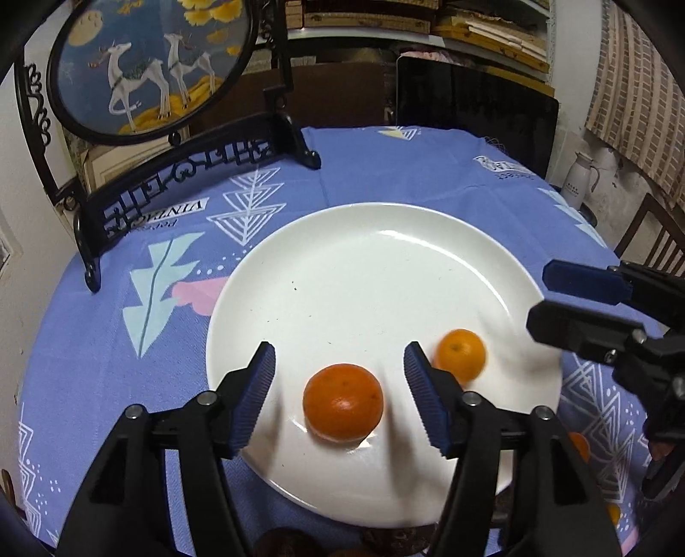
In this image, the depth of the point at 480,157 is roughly 395 millimetres.
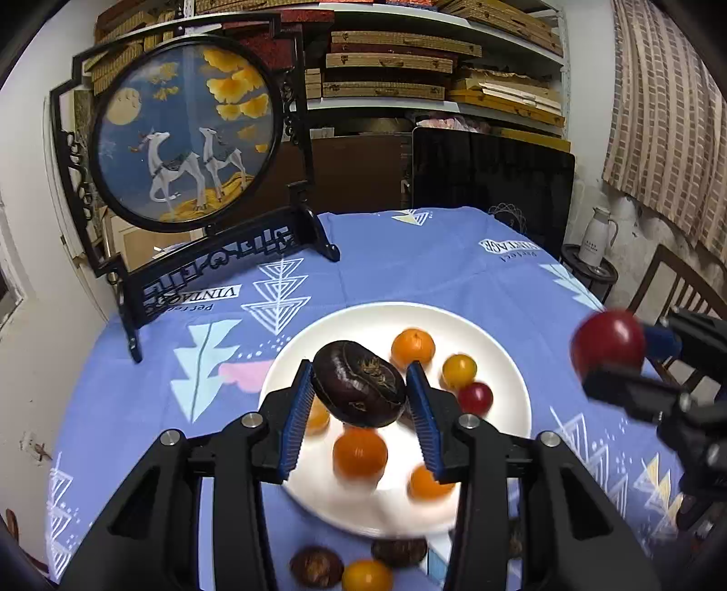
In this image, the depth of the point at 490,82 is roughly 918 millimetres.
